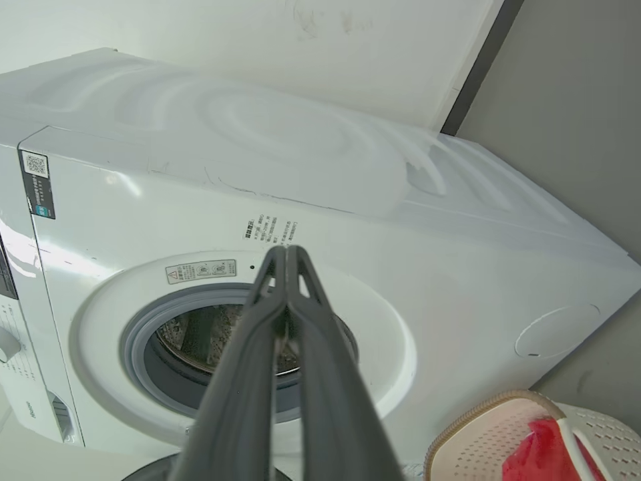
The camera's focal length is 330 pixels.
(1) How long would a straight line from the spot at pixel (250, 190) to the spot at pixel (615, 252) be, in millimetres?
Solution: About 495 millimetres
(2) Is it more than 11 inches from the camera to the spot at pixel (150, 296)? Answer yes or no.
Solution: Yes
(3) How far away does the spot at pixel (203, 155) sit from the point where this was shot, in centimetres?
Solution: About 33.5 centimetres
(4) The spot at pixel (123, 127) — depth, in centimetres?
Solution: About 33.2 centimetres
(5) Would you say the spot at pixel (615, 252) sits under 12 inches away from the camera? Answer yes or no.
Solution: No
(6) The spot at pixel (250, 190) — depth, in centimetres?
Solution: About 30.6 centimetres
